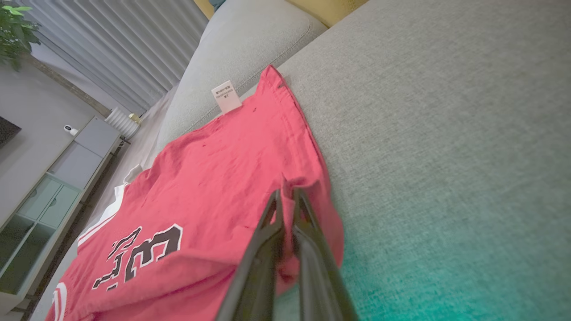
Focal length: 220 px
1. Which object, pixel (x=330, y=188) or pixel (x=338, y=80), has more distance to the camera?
Pixel (x=338, y=80).
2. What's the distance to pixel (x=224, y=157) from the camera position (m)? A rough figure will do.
0.21 meters.
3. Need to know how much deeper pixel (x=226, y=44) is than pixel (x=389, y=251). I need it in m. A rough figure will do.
0.57 meters.
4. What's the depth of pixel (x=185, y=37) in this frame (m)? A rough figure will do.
3.07 meters.
